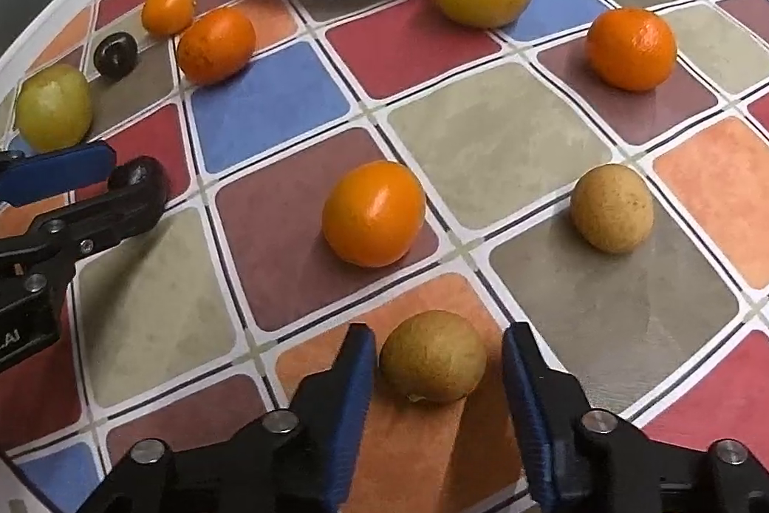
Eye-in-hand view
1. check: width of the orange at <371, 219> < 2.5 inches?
Yes
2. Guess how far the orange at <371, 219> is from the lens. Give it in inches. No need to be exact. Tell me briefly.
5 inches or so.
